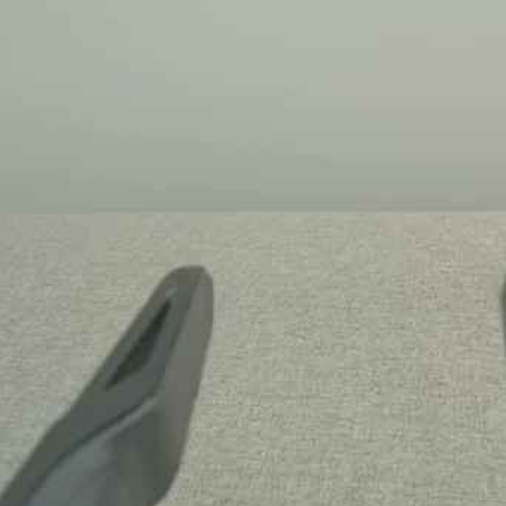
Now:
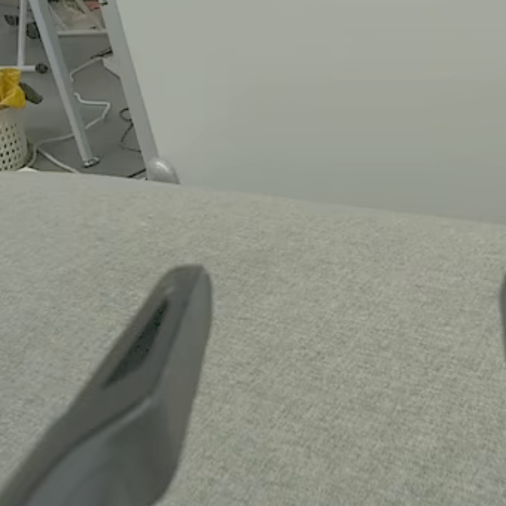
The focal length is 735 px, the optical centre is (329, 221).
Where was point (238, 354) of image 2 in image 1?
out of view
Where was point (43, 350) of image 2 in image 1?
out of view
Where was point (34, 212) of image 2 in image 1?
out of view
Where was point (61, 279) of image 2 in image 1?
out of view
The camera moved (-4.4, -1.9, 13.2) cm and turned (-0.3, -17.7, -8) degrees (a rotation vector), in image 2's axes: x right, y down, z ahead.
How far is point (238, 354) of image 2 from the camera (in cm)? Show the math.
In image 1: out of view, so can't triangulate
Depth by eye ≈ 30.0 cm
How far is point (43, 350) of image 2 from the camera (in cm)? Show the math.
In image 1: out of view, so can't triangulate
Depth by eye ≈ 32.2 cm
